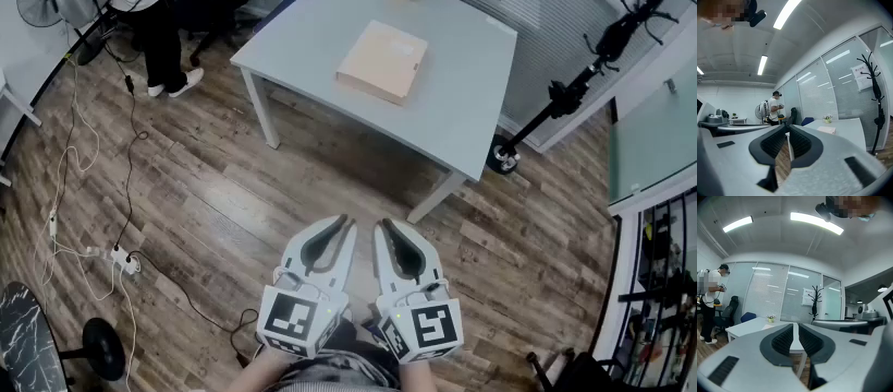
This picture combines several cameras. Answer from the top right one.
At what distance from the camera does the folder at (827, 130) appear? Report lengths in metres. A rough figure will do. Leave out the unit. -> 0.6
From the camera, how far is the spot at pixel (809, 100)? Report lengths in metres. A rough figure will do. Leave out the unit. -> 1.7
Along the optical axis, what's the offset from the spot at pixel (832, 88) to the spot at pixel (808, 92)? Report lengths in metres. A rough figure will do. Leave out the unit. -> 0.5
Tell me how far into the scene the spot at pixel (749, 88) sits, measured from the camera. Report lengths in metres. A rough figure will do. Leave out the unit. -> 3.1
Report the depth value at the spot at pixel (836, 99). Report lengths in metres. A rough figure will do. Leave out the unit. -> 1.2
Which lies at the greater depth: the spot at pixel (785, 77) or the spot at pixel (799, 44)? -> spot at pixel (785, 77)
